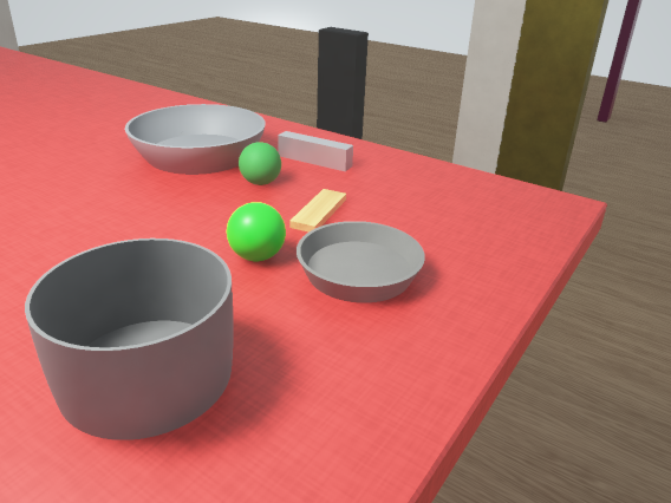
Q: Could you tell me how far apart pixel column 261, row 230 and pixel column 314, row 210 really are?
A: ~9.5 cm
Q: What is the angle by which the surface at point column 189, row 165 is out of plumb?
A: ~31°
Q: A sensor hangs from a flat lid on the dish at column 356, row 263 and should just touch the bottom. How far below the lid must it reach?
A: ~1.3 cm
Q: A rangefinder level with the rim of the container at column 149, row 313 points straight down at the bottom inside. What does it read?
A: ~5.6 cm
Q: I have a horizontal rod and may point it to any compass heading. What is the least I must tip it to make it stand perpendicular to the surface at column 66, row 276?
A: ~0°
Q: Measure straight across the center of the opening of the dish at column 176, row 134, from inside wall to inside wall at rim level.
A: ~13.3 cm
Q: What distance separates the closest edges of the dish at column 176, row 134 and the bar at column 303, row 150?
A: ~1.5 cm
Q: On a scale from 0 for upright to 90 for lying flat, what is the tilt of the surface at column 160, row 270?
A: ~2°
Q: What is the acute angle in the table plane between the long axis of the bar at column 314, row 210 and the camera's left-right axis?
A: ~68°
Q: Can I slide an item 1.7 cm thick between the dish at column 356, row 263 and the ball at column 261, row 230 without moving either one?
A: no
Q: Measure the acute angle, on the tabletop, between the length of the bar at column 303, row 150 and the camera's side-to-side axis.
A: ~28°
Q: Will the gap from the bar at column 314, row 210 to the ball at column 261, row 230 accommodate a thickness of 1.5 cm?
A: yes
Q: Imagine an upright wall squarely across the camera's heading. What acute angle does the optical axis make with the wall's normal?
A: ~31°
